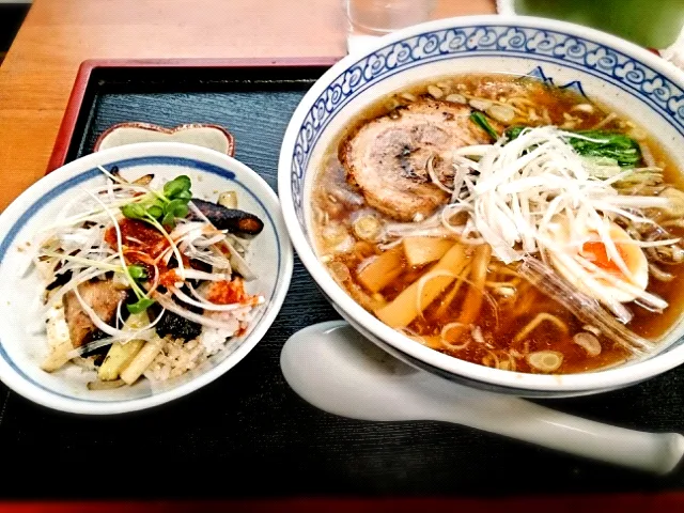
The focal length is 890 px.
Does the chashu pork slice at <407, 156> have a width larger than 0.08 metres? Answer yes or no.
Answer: No.
